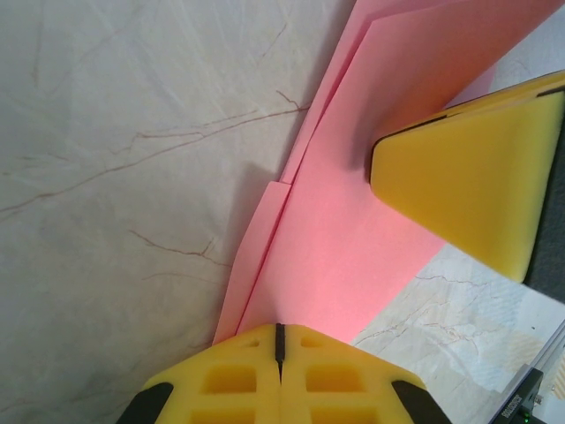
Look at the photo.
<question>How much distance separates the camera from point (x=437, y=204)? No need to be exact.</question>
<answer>8 centimeters or so.</answer>
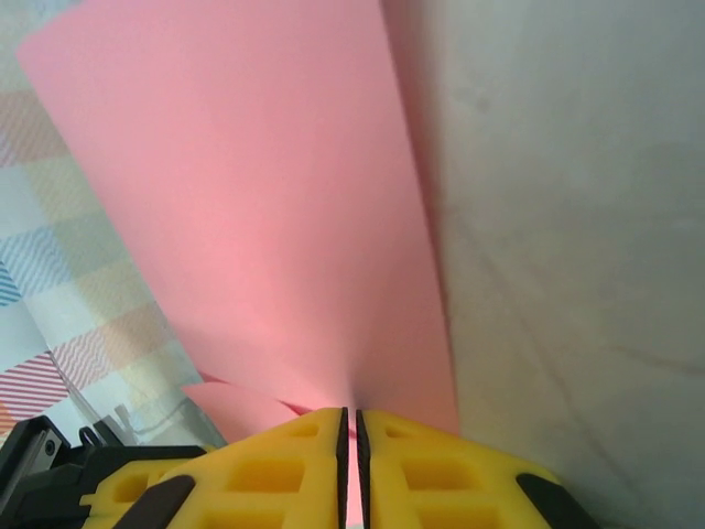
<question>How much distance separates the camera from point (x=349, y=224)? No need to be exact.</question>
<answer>7 centimeters or so.</answer>
